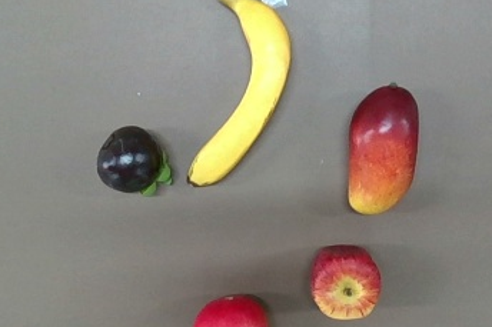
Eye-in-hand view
Operator: If the apple were picked up and set down at the banana, which way would it have moved across the image: left or right?
Robot: Left.
Operator: If the robot picked up the banana, which way would it have to carry it in the image to reach the apple, down or up?
Robot: Down.
Operator: Does the apple measure more than 10 centimeters in width? Return a boolean.
Robot: False
